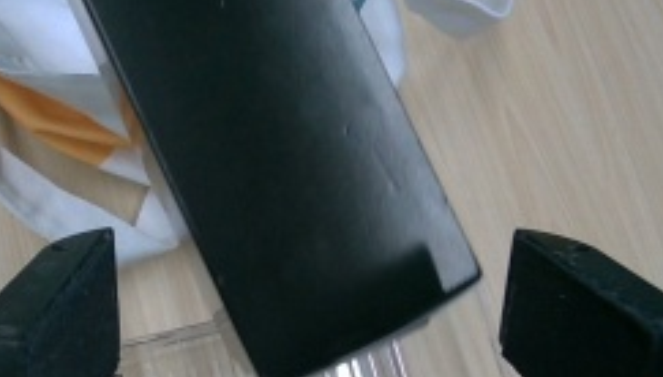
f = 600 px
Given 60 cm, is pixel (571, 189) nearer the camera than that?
yes

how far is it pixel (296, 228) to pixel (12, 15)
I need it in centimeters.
22.0 cm

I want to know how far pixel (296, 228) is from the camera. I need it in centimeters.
10.5 cm

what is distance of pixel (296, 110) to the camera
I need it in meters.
0.110 m

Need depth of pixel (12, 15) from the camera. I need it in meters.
0.256 m

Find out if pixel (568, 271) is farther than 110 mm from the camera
no

